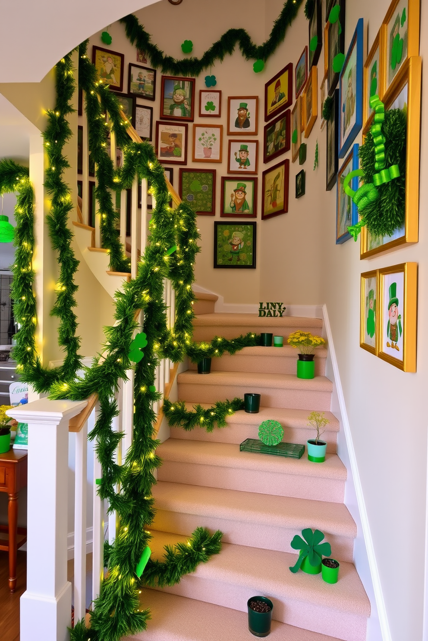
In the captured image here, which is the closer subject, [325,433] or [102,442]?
[102,442]

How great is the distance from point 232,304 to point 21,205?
2.45 meters

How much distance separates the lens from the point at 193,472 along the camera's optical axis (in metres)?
2.09

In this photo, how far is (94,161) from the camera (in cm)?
277

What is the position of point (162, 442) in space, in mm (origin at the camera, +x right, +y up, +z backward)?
(-277, -656, -2242)

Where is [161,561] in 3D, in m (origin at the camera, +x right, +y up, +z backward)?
(-0.22, -1.00, -1.72)

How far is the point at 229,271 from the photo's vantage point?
4340 mm

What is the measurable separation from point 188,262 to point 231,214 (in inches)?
74.7

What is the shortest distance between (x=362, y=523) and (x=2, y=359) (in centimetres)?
371

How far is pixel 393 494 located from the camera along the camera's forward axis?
1281mm

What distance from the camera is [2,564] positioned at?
2643 millimetres

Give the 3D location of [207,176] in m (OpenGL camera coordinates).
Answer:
(-0.07, 1.49, -4.31)

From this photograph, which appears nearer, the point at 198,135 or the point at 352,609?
the point at 352,609

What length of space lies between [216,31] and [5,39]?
3584 mm

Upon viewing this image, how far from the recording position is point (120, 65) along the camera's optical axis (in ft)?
13.4

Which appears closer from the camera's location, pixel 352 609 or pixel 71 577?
pixel 352 609

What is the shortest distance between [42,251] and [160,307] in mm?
943

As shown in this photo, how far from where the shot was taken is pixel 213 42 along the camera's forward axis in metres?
4.28

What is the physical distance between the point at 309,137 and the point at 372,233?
2219 millimetres

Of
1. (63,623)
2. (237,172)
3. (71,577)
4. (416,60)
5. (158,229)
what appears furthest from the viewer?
(237,172)

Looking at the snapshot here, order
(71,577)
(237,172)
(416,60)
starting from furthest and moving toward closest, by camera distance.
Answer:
(237,172)
(71,577)
(416,60)

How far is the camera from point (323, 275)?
2.87m

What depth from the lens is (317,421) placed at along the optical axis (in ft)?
6.80
